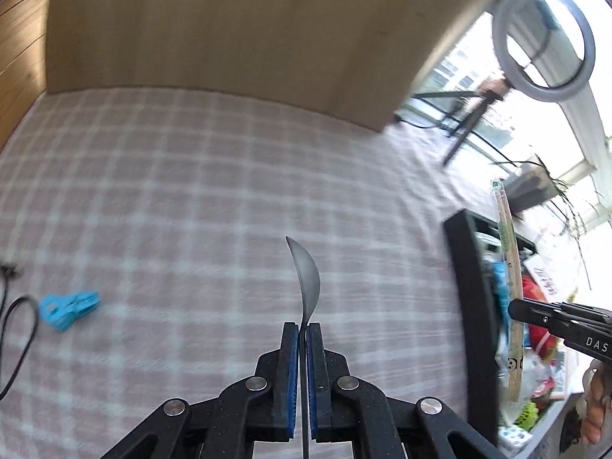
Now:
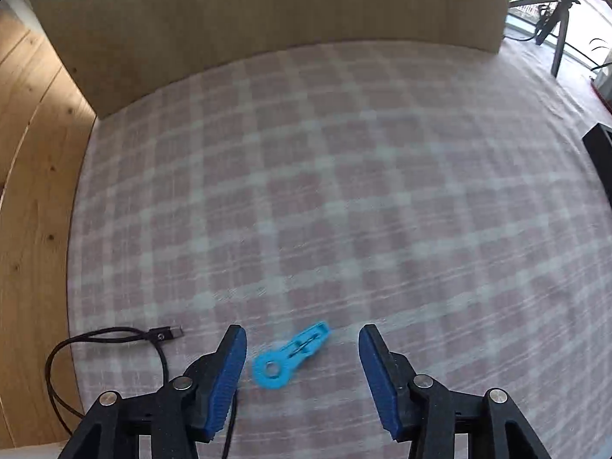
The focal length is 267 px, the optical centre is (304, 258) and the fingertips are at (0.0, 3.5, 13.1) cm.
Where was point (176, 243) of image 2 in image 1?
[42, 210]
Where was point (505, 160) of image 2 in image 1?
[315, 219]
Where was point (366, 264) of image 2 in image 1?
[141, 264]
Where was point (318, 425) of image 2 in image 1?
[78, 377]
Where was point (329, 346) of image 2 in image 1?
[98, 315]
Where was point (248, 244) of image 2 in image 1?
[79, 226]
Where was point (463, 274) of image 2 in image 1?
[215, 297]
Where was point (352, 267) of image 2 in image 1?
[131, 263]
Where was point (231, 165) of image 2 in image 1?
[97, 168]
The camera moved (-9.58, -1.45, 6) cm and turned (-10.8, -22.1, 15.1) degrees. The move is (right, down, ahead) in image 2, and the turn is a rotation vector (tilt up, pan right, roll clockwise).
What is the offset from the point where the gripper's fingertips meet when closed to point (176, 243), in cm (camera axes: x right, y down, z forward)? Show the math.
Match in image 1: (42, 210)
Lens distortion: too large to triangulate
Estimated depth ≈ 19.2 cm
Right of the camera ≈ -10.0 cm
Down from the camera ≈ -1.2 cm
From the fingertips = (right, down, depth) - fingertips = (-10.0, -1.2, 19.2) - (0.0, 3.5, 13.1) = (-10.0, -4.7, 6.1) cm
Between the fingers? no
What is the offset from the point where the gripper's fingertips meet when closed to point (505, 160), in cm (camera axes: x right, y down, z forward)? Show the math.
Match in image 1: (315, 219)
Lens distortion: too large to triangulate
Estimated depth ≈ 18.7 cm
Right of the camera ≈ 19.2 cm
Down from the camera ≈ -9.3 cm
From the fingertips = (right, down, depth) - fingertips = (19.2, -9.3, 18.7) - (0.0, 3.5, 13.1) = (19.2, -12.8, 5.6) cm
Between the fingers? no
